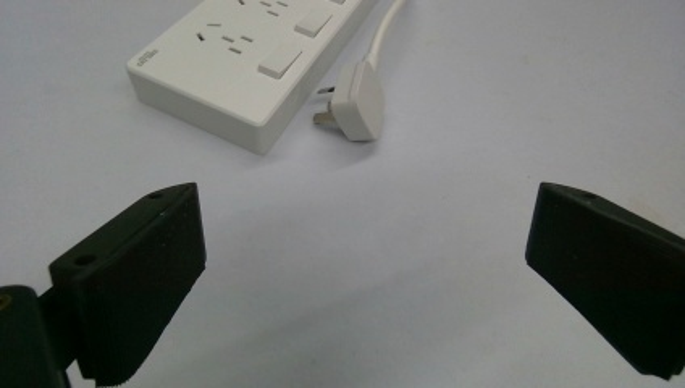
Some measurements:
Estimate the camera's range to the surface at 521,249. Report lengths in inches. 7.4 in.
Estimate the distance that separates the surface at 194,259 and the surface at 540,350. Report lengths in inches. 6.3 in.
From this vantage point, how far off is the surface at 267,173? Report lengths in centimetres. 19.1 cm.
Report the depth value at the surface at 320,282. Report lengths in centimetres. 16.4 cm.
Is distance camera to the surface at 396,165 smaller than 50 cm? Yes.
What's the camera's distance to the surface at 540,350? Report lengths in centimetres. 16.2 cm.
